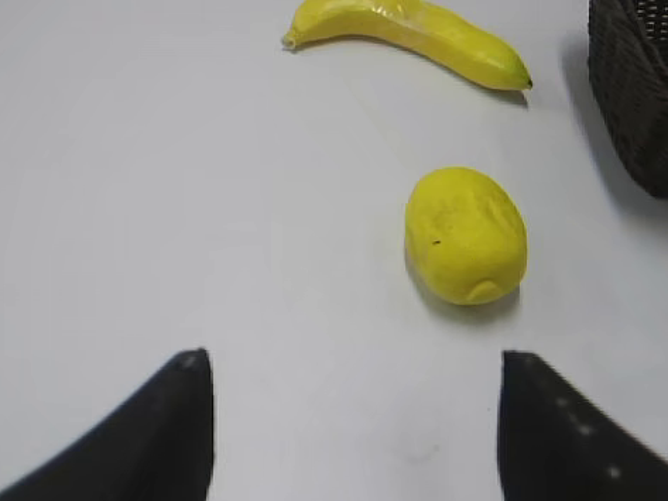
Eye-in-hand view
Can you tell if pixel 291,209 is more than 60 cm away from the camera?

No.

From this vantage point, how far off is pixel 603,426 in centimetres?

9.3 cm.

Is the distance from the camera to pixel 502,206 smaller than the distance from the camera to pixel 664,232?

Yes.

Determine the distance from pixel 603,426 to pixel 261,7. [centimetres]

53.3 cm.

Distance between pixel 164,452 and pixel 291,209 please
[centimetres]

34.9 cm.

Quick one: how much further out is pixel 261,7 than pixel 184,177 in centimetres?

11.4 cm.

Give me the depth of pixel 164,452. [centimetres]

9.3 cm.

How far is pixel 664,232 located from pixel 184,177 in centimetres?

30.7 cm.

